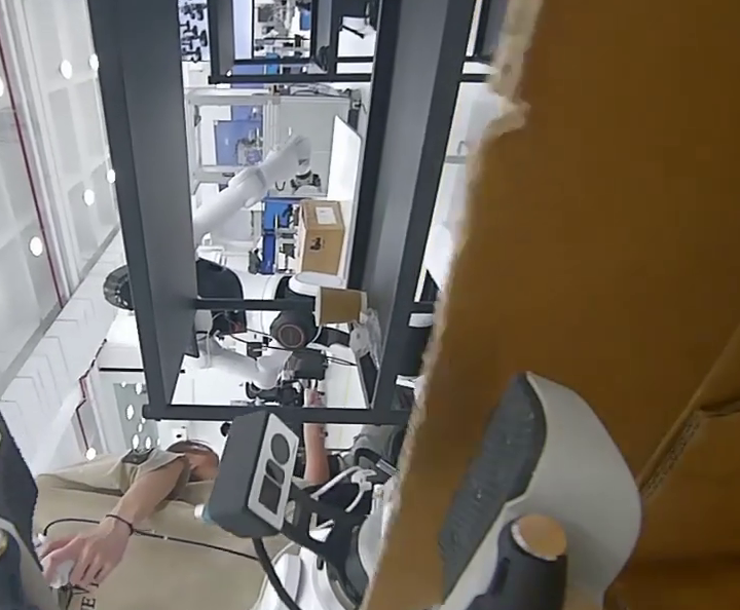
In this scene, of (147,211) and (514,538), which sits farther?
(147,211)

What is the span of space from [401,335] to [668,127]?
22.05 inches

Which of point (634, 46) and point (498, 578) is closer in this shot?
point (498, 578)

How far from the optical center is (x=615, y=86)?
11.9 centimetres

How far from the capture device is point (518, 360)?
5.78 inches

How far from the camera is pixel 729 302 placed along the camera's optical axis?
0.473 feet

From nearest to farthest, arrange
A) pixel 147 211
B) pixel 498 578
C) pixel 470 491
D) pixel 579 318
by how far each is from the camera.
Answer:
pixel 498 578 → pixel 470 491 → pixel 579 318 → pixel 147 211

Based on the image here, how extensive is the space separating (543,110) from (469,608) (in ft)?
0.335

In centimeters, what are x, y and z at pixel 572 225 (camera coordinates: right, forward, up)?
(4.9, 13.2, 1.9)

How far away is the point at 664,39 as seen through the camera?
0.116 meters

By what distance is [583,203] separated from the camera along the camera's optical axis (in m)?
0.130

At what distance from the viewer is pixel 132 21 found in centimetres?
48.8

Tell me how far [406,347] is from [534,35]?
23.27 inches

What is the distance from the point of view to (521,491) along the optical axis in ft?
0.266

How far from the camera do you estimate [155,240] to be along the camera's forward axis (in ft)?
1.952

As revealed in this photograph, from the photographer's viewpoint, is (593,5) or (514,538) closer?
(514,538)

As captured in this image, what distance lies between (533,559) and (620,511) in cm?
1.9

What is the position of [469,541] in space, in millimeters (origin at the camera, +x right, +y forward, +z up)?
(17, 86, -41)

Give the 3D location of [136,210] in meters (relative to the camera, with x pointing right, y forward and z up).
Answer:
(-0.259, 0.530, 0.106)

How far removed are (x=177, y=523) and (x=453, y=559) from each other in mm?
798

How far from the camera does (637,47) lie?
0.382 ft

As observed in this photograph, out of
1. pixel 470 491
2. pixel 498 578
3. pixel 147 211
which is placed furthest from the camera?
pixel 147 211

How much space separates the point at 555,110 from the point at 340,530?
0.894 ft
